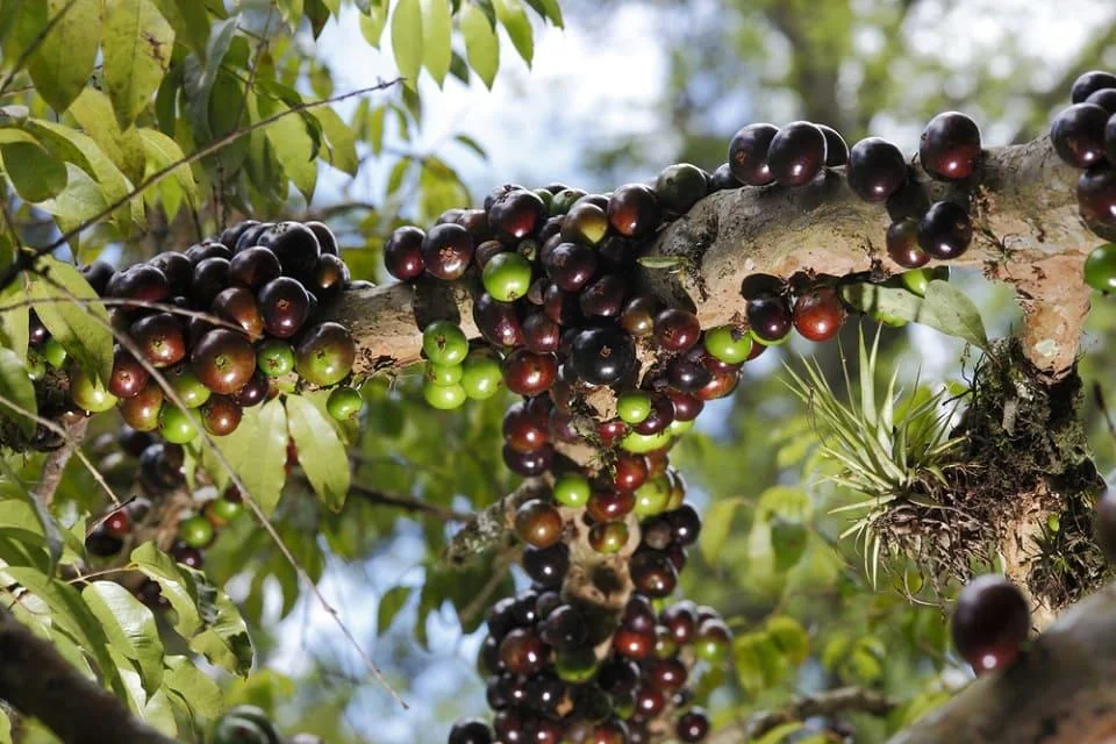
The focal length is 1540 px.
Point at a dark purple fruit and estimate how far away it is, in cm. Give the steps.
Position in the image: (991, 622)
Opposite edges: (985, 672), (994, 574)
Size in the image = sqrt((994 - 985)^2 + (672 - 574)^2) = 98 px
True size: about 2.5 cm
Depth = focal length * true size / size in the image = 1540 * 2.5 / 98 = 39.3 cm
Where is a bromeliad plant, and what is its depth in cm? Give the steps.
Position in the image: (879, 440)
Opposite edges: (842, 351), (874, 581)
Size in the image = sqrt((874 - 842)^2 + (581 - 351)^2) = 232 px
True size: about 8.4 cm
Depth = focal length * true size / size in the image = 1540 * 8.4 / 232 = 55.8 cm
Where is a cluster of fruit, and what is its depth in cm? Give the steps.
Position in the image: (217, 329)
Opposite edges: (71, 380), (348, 283)
Size in the image = sqrt((348 - 71)^2 + (380 - 283)^2) = 293 px
True size: about 10.6 cm
Depth = focal length * true size / size in the image = 1540 * 10.6 / 293 = 55.7 cm
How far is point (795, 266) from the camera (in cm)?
52.3
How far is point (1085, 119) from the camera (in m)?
0.448
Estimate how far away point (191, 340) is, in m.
0.551
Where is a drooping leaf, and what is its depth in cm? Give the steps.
Position in the image: (73, 316)
Opposite edges: (42, 259), (108, 378)
Size in the image = sqrt((108 - 42)^2 + (378 - 259)^2) = 136 px
True size: about 4.5 cm
Depth = focal length * true size / size in the image = 1540 * 4.5 / 136 = 51.0 cm
